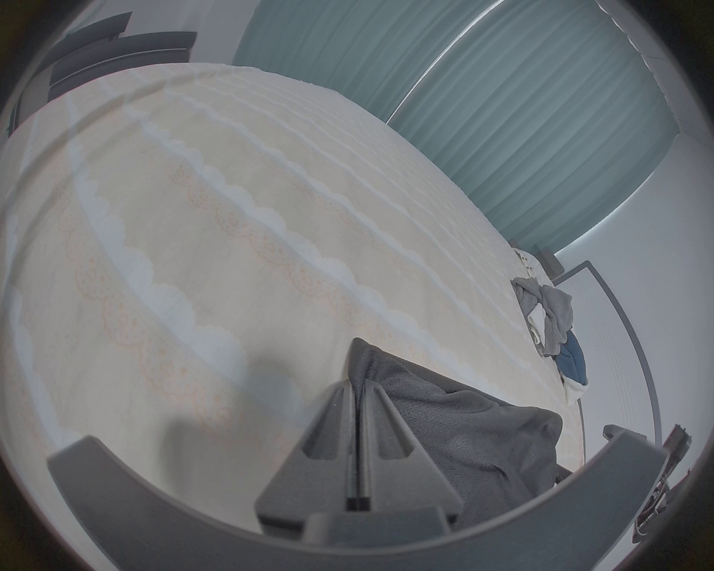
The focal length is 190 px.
depth reading for point (502, 189) (cm) ... 108.0
range to point (412, 308) (cm) ... 14.6
spatial distance point (194, 394) to point (473, 193) (cm) ... 162.4
point (385, 163) z-depth (cm) ... 31.8
point (447, 170) to point (502, 189) dist (cm) ... 43.3
